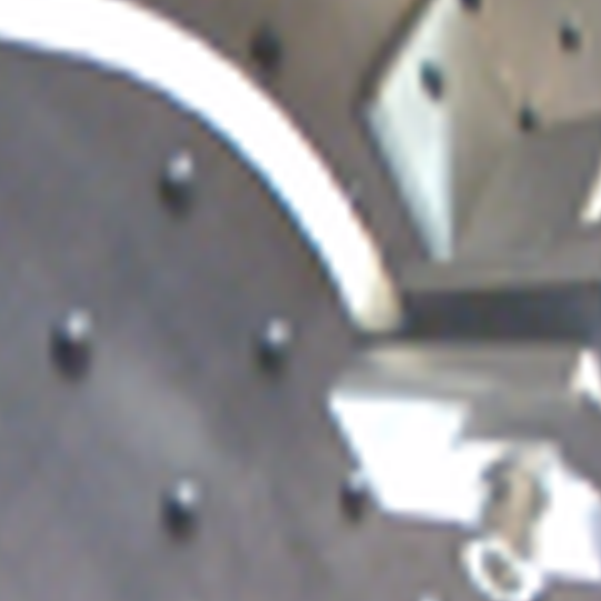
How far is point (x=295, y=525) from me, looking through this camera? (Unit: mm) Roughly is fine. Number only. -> 160
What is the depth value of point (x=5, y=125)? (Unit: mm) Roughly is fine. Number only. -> 130
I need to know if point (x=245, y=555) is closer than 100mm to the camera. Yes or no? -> No
